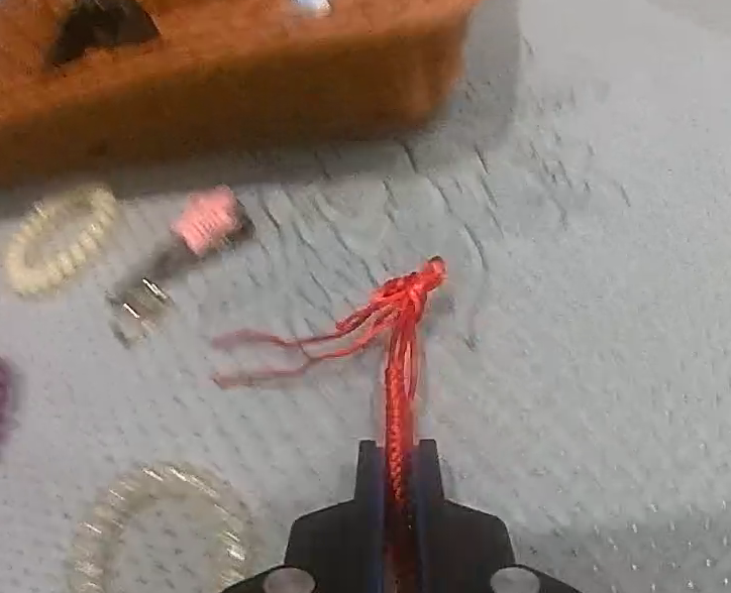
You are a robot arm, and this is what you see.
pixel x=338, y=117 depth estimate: 208 mm
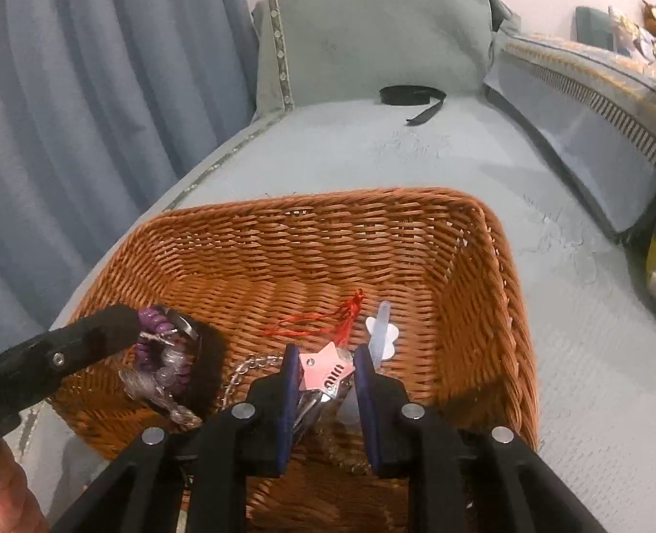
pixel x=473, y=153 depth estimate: 387 mm
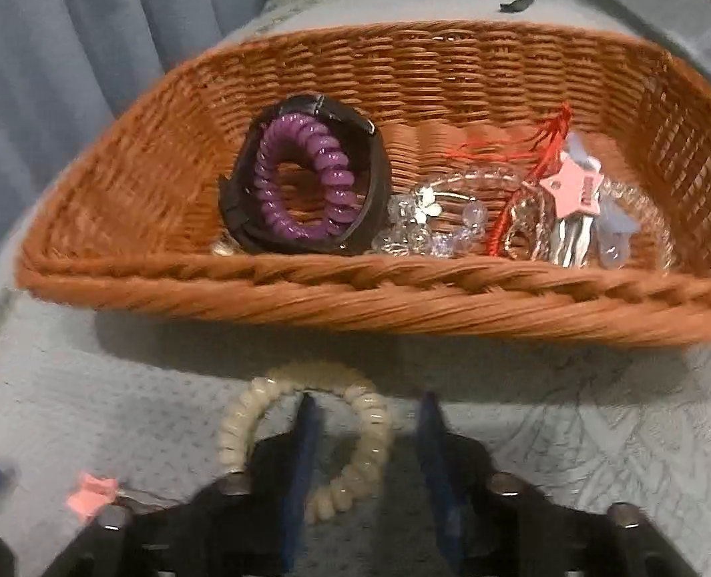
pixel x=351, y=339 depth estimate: 144 mm
